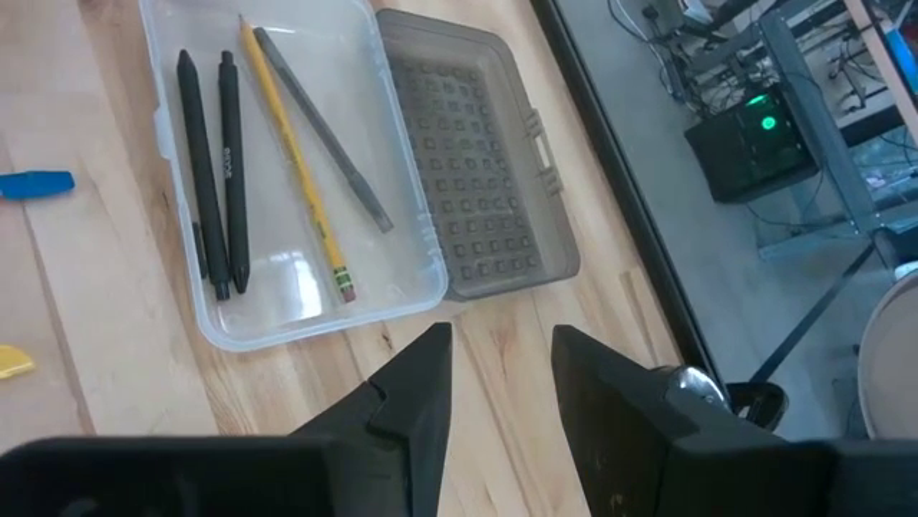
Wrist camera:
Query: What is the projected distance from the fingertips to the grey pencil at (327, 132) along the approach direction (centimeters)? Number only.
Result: 20.9
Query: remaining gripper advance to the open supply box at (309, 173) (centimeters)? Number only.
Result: 18.5
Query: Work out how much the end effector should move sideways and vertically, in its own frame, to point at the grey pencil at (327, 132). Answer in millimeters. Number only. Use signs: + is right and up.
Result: [-95, 28]
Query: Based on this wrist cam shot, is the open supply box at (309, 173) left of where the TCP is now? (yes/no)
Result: yes
